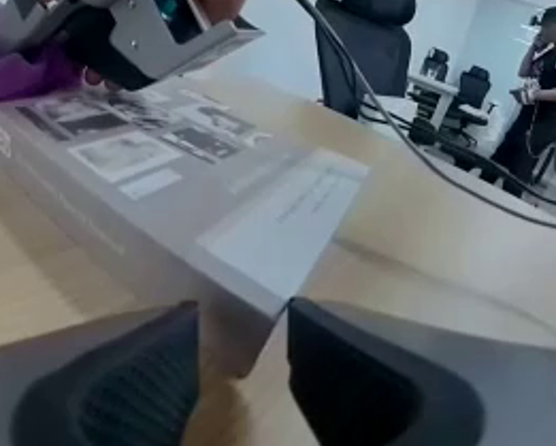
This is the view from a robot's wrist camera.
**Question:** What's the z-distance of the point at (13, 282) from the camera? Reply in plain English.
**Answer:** The point at (13, 282) sits 4.5 in from the camera.

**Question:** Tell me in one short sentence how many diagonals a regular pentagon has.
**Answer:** A regular pentagon has five diagonals.

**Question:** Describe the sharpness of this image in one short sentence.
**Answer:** The image is rather soft and blurry.

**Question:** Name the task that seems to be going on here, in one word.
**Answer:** Grasping

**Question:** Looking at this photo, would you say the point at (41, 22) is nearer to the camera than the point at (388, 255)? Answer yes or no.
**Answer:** yes

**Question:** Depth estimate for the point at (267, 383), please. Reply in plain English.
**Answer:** The point at (267, 383) appears at a camera distance of 5.0 in.

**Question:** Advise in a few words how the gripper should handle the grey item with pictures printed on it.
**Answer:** Grip its edge gently but firmly.

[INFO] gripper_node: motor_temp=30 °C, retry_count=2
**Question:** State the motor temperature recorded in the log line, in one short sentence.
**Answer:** The motor temperature recorded is 30 °C.

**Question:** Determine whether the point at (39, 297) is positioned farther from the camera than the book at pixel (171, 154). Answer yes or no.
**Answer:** no

